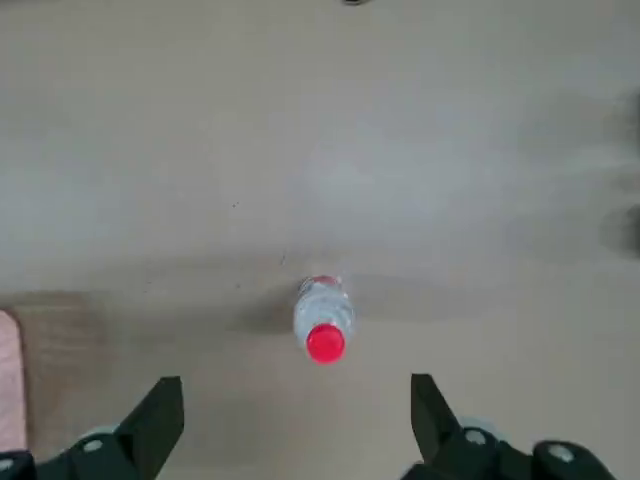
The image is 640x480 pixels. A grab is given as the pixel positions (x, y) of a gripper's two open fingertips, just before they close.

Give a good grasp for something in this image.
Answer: [[285, 323], [361, 326]]

